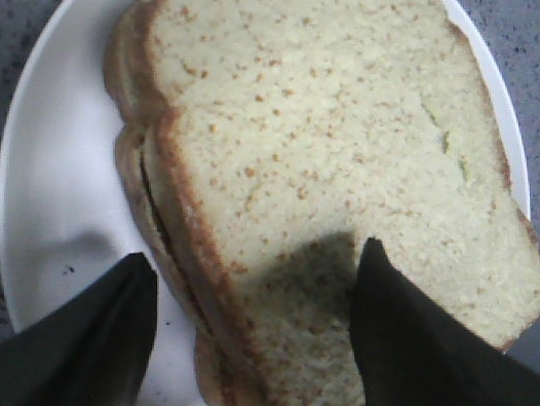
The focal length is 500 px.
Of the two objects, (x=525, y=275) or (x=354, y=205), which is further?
(x=525, y=275)

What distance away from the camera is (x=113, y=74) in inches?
4.97

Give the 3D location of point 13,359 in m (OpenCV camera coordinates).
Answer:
(-0.036, 0.022, 0.073)

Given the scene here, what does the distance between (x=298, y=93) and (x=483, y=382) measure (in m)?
0.08

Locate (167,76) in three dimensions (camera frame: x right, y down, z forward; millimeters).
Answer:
(-23, -28, 110)

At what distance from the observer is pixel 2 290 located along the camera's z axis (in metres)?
0.13

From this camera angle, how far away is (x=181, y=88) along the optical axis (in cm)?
11.1

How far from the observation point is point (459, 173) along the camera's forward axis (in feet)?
0.50

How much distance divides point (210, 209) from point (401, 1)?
83mm

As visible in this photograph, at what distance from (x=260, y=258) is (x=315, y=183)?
0.02m

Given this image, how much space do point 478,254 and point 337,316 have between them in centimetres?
5.5

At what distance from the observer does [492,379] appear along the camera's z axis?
2.85 inches

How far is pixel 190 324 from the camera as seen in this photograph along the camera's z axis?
0.15 m

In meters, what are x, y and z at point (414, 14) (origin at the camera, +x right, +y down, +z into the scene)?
(0.042, -0.055, 0.145)

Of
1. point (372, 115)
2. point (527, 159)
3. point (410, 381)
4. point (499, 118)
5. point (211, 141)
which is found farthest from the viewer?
point (527, 159)

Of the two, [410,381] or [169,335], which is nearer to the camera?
[410,381]

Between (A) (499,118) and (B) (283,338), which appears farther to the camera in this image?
(A) (499,118)

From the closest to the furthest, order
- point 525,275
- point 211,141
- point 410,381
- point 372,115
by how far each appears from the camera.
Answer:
1. point 410,381
2. point 211,141
3. point 372,115
4. point 525,275

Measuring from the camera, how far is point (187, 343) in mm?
147

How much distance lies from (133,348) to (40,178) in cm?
4.9

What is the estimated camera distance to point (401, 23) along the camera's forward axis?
5.62 inches

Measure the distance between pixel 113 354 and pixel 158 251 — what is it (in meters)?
0.04

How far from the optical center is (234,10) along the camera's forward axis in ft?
0.39
